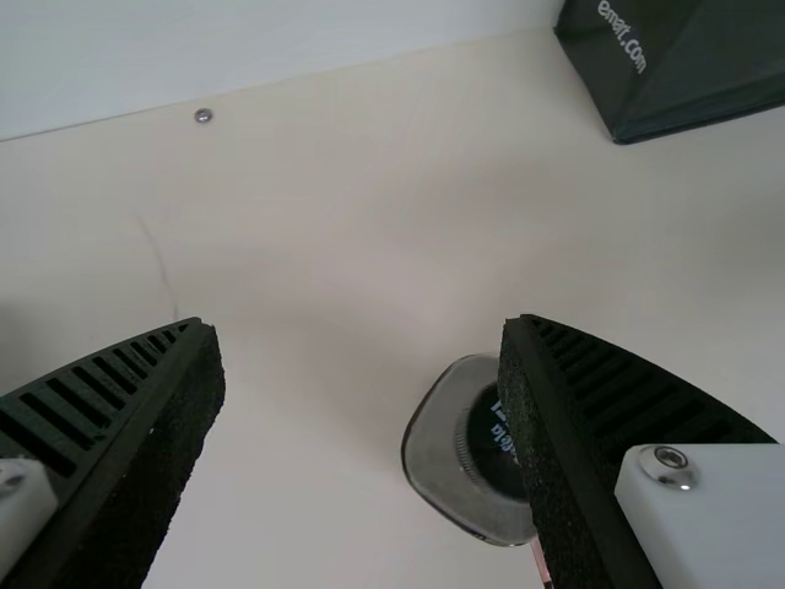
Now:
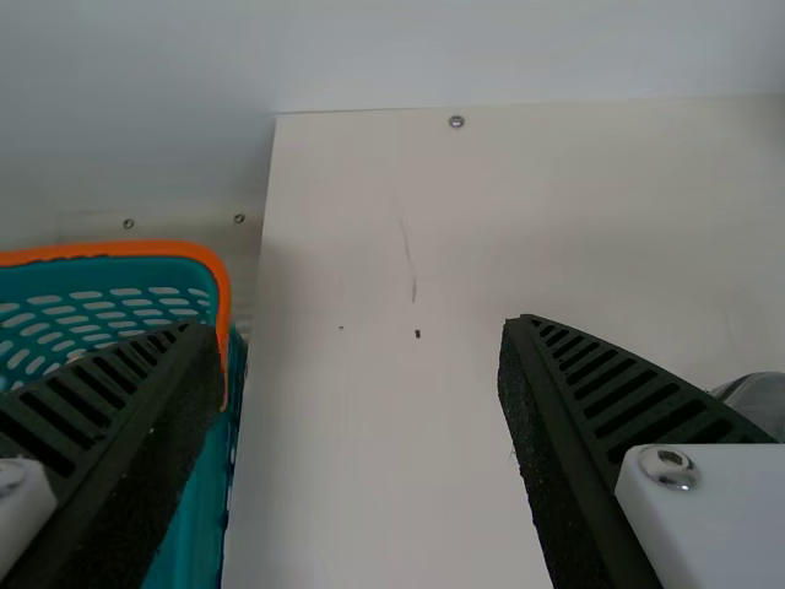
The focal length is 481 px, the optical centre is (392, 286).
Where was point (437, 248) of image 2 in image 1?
[196, 266]
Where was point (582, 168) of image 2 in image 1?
[344, 142]
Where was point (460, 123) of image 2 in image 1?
[208, 117]
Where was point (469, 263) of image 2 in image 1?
[233, 275]
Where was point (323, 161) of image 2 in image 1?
[54, 191]
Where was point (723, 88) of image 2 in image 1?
[477, 29]
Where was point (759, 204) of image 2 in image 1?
[526, 145]
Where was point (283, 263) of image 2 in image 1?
[20, 323]
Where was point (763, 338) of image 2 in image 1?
[541, 286]
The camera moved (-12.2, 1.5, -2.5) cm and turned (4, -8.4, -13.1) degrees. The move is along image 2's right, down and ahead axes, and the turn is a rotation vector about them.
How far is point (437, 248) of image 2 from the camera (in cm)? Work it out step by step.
Same point in image 1: (196, 266)
Lens distortion: small
Without the rotation = (196, 266) rotated by (-4, 8.4, 13.1) degrees = (279, 266)
Shift in x = 279 - 437 = -158 px
Pixels from centre = 279 - 392 = -113 px
Depth = (focal length * move right - pixels from centre * move ahead) / shift = (481 * (-12.2) - (-113) * (-2.5)) / (-158) = (-5868.2 - 282.5) / (-158) = -6150.7 / (-158) = 38.9 cm
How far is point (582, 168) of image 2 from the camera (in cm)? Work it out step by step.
Same point in image 1: (344, 142)
Lens distortion: small
Without the rotation = (344, 142) rotated by (-4, 8.4, 13.1) degrees = (444, 179)
Shift in x = 444 - 582 = -138 px
Pixels from centre = 444 - 392 = 52 px
Depth = (focal length * move right - pixels from centre * move ahead) / shift = (481 * (-12.2) - 52 * (-2.5)) / (-138) = (-5868.2 - (-130)) / (-138) = -5738.2 / (-138) = 41.6 cm
